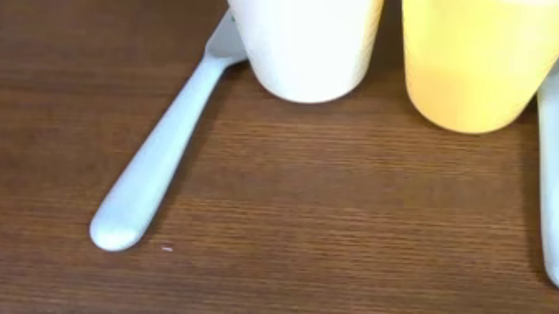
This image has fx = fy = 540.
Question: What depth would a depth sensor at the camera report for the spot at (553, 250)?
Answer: Approximately 0.194 m.

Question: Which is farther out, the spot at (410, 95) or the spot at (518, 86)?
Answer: The spot at (410, 95).

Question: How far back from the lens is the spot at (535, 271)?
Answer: Approximately 0.196 m.

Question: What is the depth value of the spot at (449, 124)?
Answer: Approximately 0.235 m.

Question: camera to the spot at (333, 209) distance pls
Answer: Approximately 0.224 m.

